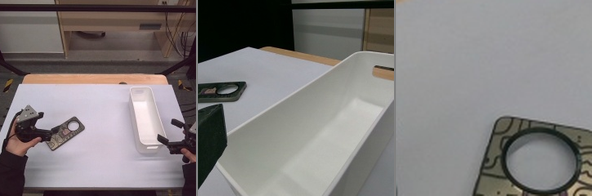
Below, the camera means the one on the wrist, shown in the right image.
Operator: Which would the camera see as farther away: the spot at (437, 165) or the spot at (485, 81)? Answer in JSON.
Robot: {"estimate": "spot at (485, 81)"}
Operator: Estimate the distance between the camera and the spot at (474, 166). I need it in m. No need to be exact. Answer in JSON.
Robot: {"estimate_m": 0.25}
Operator: Kindly provide the distance between the spot at (494, 138) and the spot at (485, 81). I need it in m. No need to be exact. Answer in JSON.
Robot: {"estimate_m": 0.07}
Operator: The spot at (474, 166) and the spot at (455, 152): distance, in m? No need to be exact. Answer in JSON.
Robot: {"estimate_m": 0.02}
